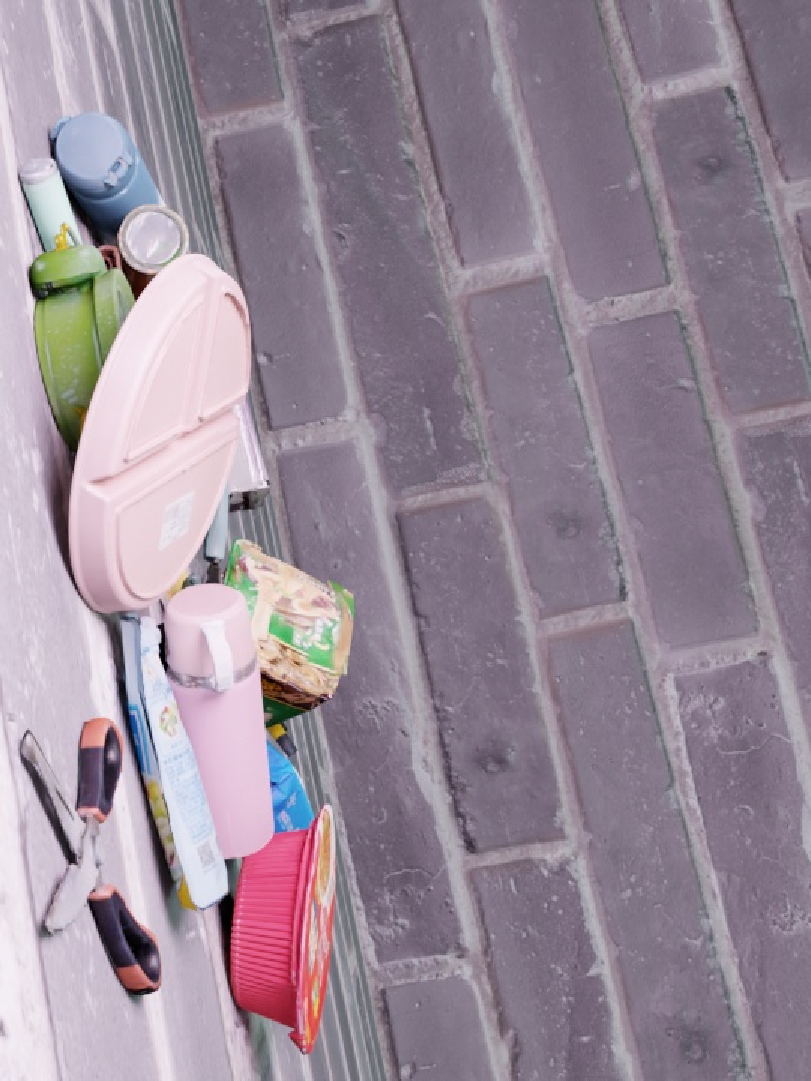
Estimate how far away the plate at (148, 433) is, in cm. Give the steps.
Edges: (205, 255), (112, 614)
Real size across the line of sight: about 23.0 cm
Apparent size = sqrt((205 - 112)^2 + (614 - 255)^2) = 371 px
Focal length: about 1380 px
Depth = focal length * real size / apparent size = 1380 * 23.0 / 371 = 85.6 cm
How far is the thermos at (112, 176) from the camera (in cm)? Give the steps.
Edges: (58, 122), (115, 235)
Real size across the line of sight: about 10.5 cm
Apparent size = sqrt((115 - 58)^2 + (235 - 122)^2) = 127 px
Depth = focal length * real size / apparent size = 1380 * 10.5 / 127 = 114.1 cm
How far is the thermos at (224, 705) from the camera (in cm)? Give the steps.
Edges: (202, 583), (238, 860)
Real size across the line of sight: about 19.6 cm
Apparent size = sqrt((238 - 202)^2 + (860 - 583)^2) = 279 px
Depth = focal length * real size / apparent size = 1380 * 19.6 / 279 = 96.9 cm
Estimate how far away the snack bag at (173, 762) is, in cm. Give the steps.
Edges: (126, 614), (207, 909)
Real size across the line of sight: about 19.9 cm
Apparent size = sqrt((207 - 126)^2 + (909 - 614)^2) = 306 px
Depth = focal length * real size / apparent size = 1380 * 19.9 / 306 = 89.7 cm
